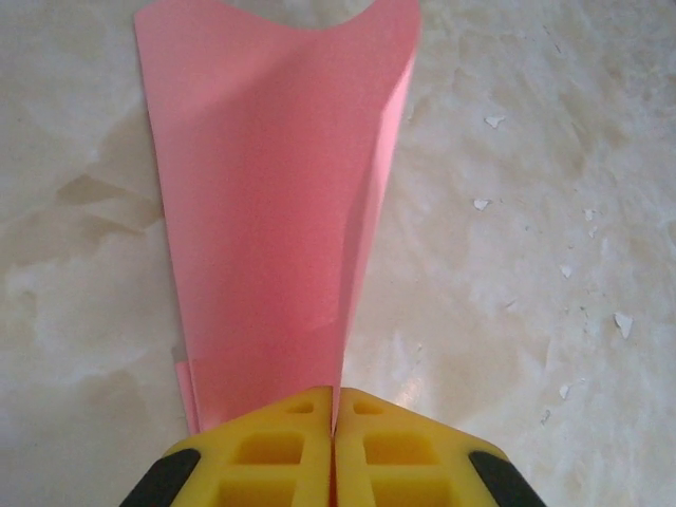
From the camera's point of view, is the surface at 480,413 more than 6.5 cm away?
yes
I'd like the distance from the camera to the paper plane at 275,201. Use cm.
Its depth is about 12.6 cm.
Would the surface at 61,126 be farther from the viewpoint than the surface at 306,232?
no
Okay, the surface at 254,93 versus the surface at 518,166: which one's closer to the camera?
Should be the surface at 254,93.
